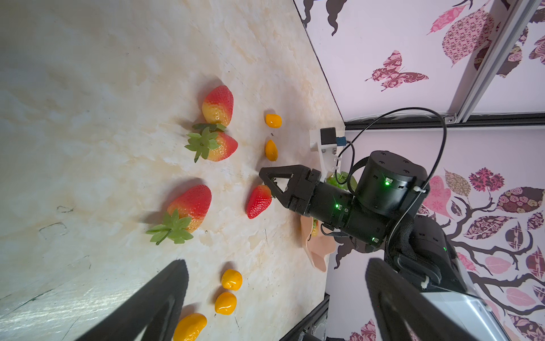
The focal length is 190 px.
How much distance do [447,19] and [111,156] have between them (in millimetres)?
720

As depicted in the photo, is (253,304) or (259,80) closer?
(259,80)

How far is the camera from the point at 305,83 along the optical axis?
506 millimetres

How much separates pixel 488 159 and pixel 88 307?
1086 millimetres

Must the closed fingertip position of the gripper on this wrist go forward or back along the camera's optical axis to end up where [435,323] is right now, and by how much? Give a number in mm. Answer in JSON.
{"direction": "back", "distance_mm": 39}

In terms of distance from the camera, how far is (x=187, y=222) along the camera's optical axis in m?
0.196

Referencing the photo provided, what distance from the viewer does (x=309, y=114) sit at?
53.4cm

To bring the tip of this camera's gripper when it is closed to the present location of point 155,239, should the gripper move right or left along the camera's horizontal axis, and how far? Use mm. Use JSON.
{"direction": "left", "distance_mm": 118}

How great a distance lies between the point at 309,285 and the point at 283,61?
24.01 inches

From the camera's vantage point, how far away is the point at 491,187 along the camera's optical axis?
2.194 feet

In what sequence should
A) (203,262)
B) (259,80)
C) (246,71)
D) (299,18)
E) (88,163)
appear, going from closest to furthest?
(88,163)
(203,262)
(246,71)
(259,80)
(299,18)

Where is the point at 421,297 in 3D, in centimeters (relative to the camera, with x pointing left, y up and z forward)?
(-5.2, -4.4, 6.7)

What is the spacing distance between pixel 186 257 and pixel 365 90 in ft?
2.581

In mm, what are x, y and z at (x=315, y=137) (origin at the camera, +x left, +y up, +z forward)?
(-70, 41, 322)

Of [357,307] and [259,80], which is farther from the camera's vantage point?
[357,307]

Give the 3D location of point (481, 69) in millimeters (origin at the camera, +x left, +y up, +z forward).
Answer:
(-571, 242, 521)

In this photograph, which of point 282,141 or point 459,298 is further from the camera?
point 282,141

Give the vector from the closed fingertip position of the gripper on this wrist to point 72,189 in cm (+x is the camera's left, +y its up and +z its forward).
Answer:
(15.6, 3.1, 5.2)

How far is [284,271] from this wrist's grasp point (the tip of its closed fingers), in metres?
0.412

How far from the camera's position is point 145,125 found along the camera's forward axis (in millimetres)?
188

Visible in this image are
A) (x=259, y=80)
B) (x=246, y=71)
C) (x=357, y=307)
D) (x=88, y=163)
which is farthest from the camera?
(x=357, y=307)

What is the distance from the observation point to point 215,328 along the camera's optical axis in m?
0.281

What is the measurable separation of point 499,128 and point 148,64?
108.4cm

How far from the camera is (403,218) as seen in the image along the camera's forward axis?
234 millimetres

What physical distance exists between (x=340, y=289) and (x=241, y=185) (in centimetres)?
76.1

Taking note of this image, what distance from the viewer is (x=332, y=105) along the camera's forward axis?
0.713m

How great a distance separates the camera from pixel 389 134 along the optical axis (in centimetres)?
87.7
